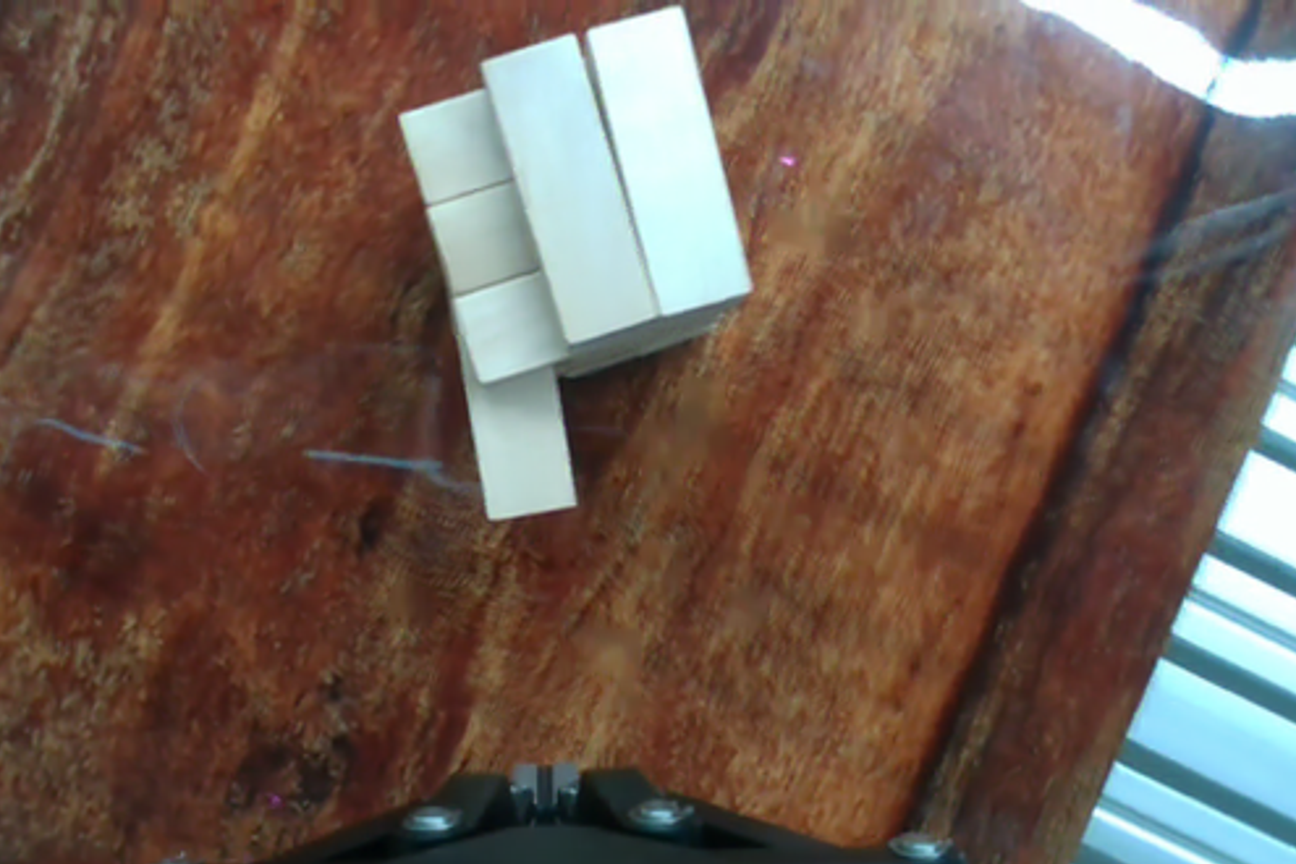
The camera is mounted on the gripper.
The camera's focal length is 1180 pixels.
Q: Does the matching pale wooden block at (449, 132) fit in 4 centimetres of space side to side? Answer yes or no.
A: Yes
